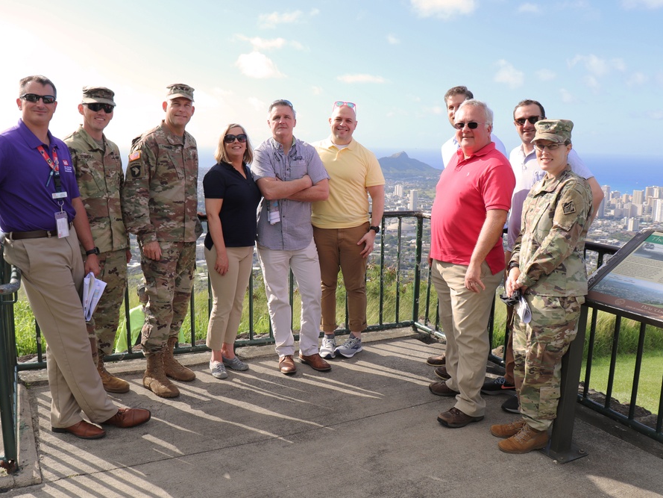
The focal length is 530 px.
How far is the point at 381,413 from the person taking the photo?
3561 millimetres

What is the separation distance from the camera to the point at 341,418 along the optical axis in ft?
11.4

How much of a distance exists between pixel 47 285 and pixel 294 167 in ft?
6.26

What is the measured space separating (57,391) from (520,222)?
3.11 meters

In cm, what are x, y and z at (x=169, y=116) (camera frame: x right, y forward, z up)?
(-112, 363, 91)

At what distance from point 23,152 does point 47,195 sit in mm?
252

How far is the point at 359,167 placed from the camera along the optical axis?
4.26m

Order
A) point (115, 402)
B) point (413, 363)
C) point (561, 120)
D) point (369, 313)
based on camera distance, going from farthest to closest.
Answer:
point (369, 313), point (413, 363), point (115, 402), point (561, 120)

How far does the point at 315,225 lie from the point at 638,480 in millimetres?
2727

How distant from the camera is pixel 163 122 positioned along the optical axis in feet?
12.0

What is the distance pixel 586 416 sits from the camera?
11.6 ft

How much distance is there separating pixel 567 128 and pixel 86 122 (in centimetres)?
293

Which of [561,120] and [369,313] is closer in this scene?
[561,120]

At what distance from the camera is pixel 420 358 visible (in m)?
4.55

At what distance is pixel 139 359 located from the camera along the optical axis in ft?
14.2

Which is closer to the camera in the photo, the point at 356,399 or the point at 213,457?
the point at 213,457

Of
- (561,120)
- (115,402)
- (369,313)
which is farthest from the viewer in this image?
(369,313)

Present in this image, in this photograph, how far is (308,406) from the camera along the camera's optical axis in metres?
3.64

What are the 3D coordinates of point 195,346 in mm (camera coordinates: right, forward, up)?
(-1162, 4469, -832)

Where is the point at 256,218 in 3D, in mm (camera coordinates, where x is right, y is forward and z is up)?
(-580, 4043, 235)

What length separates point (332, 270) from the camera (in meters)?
4.44

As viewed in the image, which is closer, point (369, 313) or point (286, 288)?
point (286, 288)

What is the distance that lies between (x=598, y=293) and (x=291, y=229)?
2.17 metres
